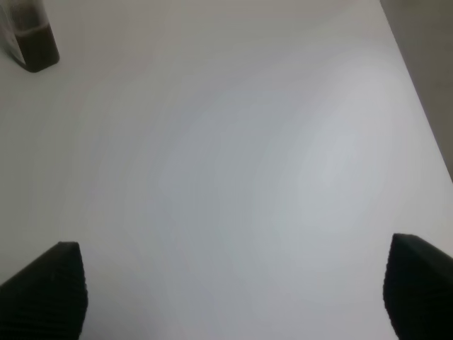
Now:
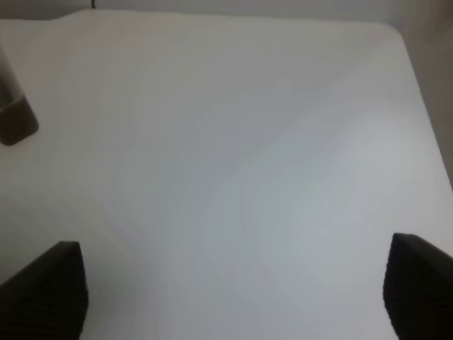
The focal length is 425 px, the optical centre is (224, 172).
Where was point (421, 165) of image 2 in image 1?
[392, 90]
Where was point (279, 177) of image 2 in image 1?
[271, 97]
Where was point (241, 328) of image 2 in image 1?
[240, 198]
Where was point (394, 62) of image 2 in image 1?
[369, 18]
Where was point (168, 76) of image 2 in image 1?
[175, 25]
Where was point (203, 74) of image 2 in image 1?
[205, 24]
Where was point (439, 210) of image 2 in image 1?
[408, 121]
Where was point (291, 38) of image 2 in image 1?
out of view
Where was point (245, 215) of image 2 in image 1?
[243, 123]
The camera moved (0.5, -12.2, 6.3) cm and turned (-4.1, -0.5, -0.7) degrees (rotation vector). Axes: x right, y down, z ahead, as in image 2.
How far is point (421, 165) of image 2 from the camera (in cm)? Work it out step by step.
Same point in image 1: (392, 90)
Lens distortion: small
Corrected for the turn = (392, 90) rotated by (4.1, 0.5, 0.7) degrees = (400, 60)
Disparity in y = 60 - 165 = -105 px
Pixels from centre = 60 - 172 = -112 px
Depth = (focal length * move down - pixels from centre * move ahead) / disparity = (425 * (-12.2) - (-112) * 6.3) / (-105) = (-5185 - (-705.6)) / (-105) = -4479.4 / (-105) = 42.7 cm
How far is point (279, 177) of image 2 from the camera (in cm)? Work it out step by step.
Same point in image 1: (271, 97)
Lens distortion: small
Corrected for the turn = (271, 97) rotated by (4.1, 0.5, 0.7) degrees = (277, 66)
Disparity in y = 66 - 177 = -111 px
Pixels from centre = 66 - 172 = -106 px
Depth = (focal length * move down - pixels from centre * move ahead) / disparity = (425 * (-12.2) - (-106) * 6.3) / (-111) = (-5185 - (-667.8)) / (-111) = -4517.2 / (-111) = 40.7 cm
